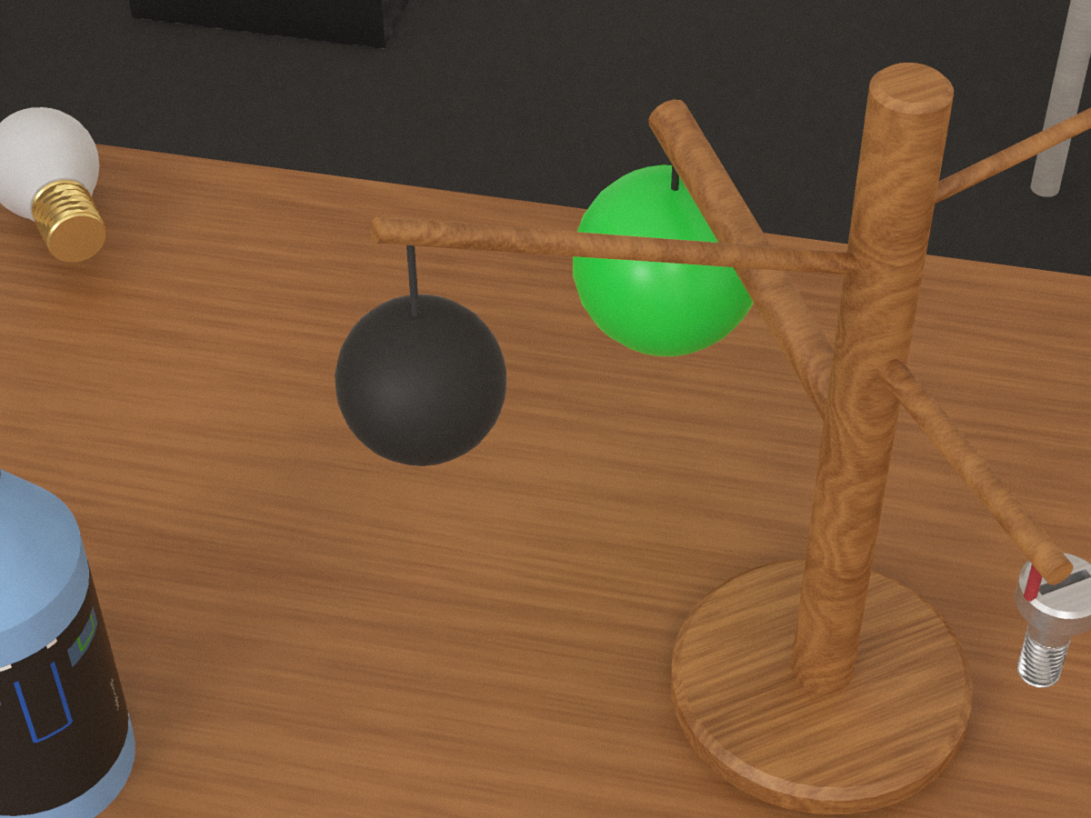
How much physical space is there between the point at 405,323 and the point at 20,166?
40.3cm

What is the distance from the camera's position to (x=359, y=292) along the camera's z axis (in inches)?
32.15

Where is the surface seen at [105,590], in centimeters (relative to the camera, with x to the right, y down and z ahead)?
(-16.0, 6.6, 70.3)

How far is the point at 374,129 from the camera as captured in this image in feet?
6.59

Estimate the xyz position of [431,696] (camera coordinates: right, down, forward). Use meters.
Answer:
(-0.039, 0.099, 0.669)

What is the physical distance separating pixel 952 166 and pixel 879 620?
1.36 m

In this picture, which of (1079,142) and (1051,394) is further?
(1079,142)

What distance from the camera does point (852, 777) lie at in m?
0.63

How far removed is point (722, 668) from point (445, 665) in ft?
0.32

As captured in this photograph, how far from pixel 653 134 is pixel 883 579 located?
4.453ft

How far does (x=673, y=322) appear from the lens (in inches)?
25.80

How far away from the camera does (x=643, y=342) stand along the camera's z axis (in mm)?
666

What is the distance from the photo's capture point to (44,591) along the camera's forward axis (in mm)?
564

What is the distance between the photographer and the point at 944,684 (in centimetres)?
65.4

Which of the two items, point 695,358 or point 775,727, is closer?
point 775,727

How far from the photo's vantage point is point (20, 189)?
816 millimetres

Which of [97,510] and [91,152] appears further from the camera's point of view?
[91,152]
